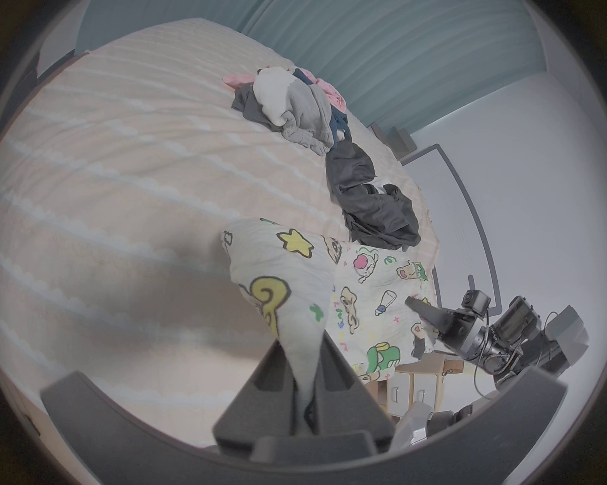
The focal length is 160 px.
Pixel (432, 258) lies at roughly 812 millimeters from the camera.
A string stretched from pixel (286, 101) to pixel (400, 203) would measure 349 millimeters.
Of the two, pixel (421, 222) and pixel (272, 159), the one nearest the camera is pixel (272, 159).
